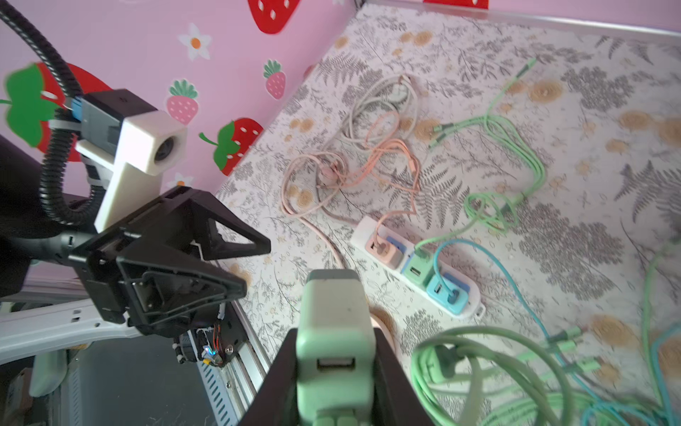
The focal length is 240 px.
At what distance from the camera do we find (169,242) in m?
0.20

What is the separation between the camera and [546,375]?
262mm

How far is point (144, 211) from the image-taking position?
190 mm

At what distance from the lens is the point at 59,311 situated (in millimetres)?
324

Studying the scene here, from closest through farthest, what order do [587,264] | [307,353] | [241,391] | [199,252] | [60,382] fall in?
1. [307,353]
2. [199,252]
3. [587,264]
4. [241,391]
5. [60,382]

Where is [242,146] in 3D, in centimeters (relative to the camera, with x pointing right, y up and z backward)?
(-26.8, 16.3, -68.2)

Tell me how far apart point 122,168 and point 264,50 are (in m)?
0.56

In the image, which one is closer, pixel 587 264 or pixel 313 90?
pixel 587 264

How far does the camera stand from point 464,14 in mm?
487

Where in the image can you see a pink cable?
(370, 168)

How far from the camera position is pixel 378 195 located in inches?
16.74

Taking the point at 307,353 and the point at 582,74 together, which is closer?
the point at 307,353

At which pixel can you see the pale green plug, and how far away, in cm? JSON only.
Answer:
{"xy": [332, 313], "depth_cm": 8.3}

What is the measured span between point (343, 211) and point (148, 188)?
30.4 centimetres

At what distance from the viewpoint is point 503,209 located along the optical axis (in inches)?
13.18

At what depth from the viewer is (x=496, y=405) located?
0.27 meters

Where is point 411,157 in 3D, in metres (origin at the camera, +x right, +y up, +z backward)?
(0.127, 0.079, -0.405)

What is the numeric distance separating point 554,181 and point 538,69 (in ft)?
0.61

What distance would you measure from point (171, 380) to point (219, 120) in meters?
0.55
